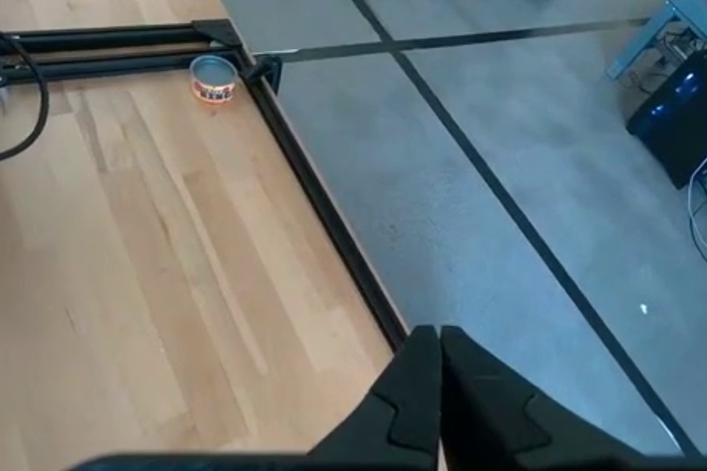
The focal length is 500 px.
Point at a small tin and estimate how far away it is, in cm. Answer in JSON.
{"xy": [212, 82], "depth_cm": 71.3}
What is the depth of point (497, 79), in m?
2.555
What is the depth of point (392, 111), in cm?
216.8
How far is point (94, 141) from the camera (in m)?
0.637
